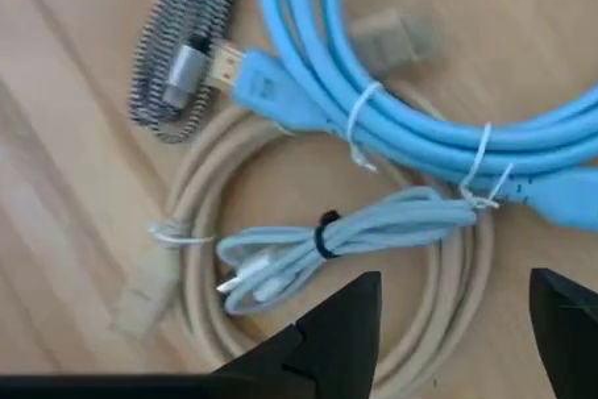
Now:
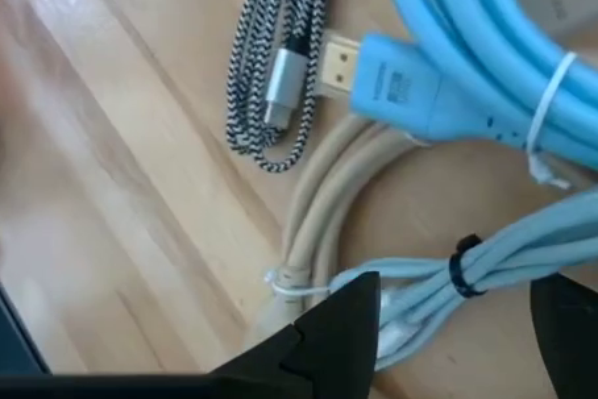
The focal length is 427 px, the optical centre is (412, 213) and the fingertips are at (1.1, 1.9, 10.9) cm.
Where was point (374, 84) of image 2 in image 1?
[251, 84]
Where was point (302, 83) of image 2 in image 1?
[199, 74]
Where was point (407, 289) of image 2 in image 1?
[281, 251]
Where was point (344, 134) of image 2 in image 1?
[229, 119]
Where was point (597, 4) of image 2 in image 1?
[405, 55]
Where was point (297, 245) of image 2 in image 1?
[181, 204]
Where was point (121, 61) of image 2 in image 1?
[27, 33]
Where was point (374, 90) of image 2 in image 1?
[250, 88]
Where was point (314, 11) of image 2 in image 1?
[216, 20]
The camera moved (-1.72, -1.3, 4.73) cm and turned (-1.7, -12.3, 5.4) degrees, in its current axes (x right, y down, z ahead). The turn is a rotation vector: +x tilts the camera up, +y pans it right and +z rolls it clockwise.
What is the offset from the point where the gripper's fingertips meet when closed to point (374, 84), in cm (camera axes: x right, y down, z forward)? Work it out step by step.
Same point in image 1: (251, 84)
Lens distortion: small
Without the rotation = (251, 84) rotated by (1.7, 12.3, -5.4) degrees = (337, 89)
Parallax in x = 337 - 374 = -37 px
Pixels from centre = 337 - 412 = -75 px
Depth = (focal length * move right - pixels from centre * move ahead) / parallax = (427 * (-1.72) - (-75) * 4.73) / (-37) = (-734.44 - (-354.75)) / (-37) = -379.69 / (-37) = 10.3 cm
Right of the camera = (x - centre x) * depth / focal length = (374 - 412) * 10.3 / 427 = -0.9 cm
Down from the camera = (y - centre y) * depth / focal length = (84 - 213) * 10.3 / 427 = -3.1 cm
Offset = (right, down, depth) - fingertips = (-0.9, -3.1, 10.3) - (1.1, 1.9, 10.9) = (-2.0, -5.0, -0.6) cm
If I closed now, would that point be between the fingertips? no
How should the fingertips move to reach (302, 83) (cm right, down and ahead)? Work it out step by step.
Same point in image 1: (199, 74)
Lens distortion: small, but there's too little parallax to triangulate reliably
Depth by eye: about 13.9 cm
Right of the camera = (x - centre x) * depth / focal length = (302 - 412) * 13.9 / 427 = -3.6 cm
Down from the camera = (y - centre y) * depth / focal length = (83 - 213) * 13.9 / 427 = -4.2 cm
Offset = (right, down, depth) - fingertips = (-3.6, -4.2, 13.9) - (1.1, 1.9, 10.9) = (-4.7, -6.1, 3.0) cm
If I closed now, would that point be between the fingertips? no
